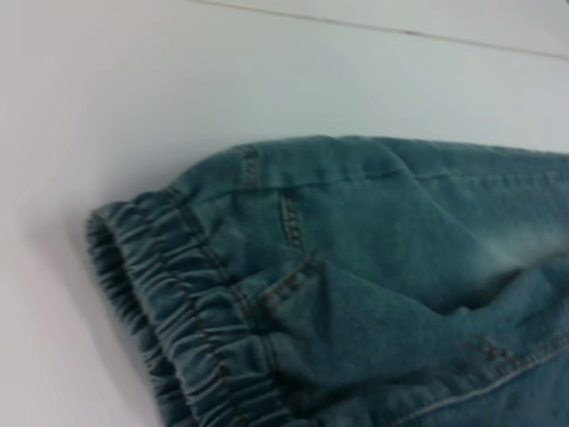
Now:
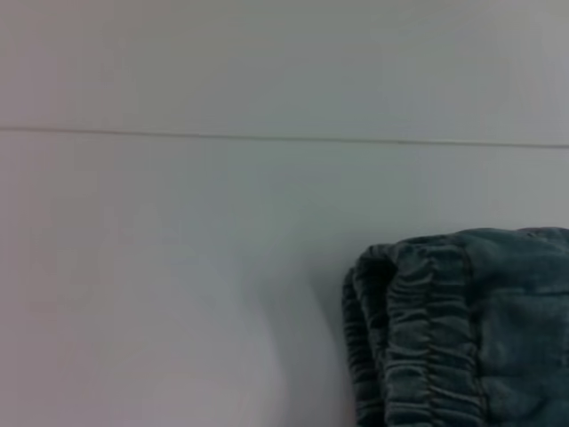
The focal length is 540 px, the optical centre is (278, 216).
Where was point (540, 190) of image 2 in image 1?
[280, 59]
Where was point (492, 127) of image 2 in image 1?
out of view
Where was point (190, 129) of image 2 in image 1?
out of view
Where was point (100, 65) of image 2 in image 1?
out of view
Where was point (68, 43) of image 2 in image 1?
out of view
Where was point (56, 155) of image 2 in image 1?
out of view
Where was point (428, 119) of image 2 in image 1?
out of view
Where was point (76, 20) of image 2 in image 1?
out of view
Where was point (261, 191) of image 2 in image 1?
out of view
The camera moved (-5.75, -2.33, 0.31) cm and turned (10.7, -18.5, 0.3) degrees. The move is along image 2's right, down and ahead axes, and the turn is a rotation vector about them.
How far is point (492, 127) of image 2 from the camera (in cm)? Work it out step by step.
Same point in image 1: out of view, so can't triangulate
Estimated depth ≈ 44.7 cm
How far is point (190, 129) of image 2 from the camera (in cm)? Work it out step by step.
Same point in image 1: out of view, so can't triangulate
Estimated depth ≈ 36.0 cm
